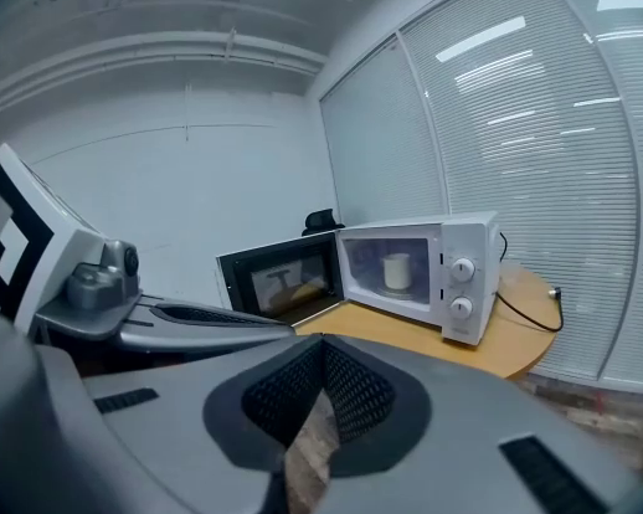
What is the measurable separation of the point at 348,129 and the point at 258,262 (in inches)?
65.72

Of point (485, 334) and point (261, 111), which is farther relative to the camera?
point (261, 111)

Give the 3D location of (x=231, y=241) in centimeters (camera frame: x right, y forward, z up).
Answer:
(-86.1, 169.1, 14.4)

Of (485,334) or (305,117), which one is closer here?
(485,334)

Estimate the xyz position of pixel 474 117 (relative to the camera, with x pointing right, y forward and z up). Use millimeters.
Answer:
(861, 713, 773)

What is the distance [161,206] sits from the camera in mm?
1349

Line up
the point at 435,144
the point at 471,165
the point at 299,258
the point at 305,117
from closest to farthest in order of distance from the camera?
1. the point at 299,258
2. the point at 471,165
3. the point at 435,144
4. the point at 305,117

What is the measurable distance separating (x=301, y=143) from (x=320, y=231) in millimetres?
1078

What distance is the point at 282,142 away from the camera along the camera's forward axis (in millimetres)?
1842

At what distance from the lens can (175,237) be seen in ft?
4.710

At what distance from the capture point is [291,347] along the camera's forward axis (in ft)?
0.303

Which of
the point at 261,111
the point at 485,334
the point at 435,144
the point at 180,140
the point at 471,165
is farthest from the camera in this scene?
the point at 261,111

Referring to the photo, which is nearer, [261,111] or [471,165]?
[471,165]

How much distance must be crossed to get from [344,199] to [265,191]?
0.819m

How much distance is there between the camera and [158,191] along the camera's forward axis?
1.316 metres

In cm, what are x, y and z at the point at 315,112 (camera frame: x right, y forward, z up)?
(-6.7, 181.5, 165.4)

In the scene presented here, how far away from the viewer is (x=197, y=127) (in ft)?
4.609

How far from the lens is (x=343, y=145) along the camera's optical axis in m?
1.662

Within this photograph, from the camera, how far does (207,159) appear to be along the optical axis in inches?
59.08

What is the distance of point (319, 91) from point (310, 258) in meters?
2.149

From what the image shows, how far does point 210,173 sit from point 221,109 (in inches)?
28.39

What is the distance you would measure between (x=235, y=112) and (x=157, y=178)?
103.2cm

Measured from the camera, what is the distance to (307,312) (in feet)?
1.911
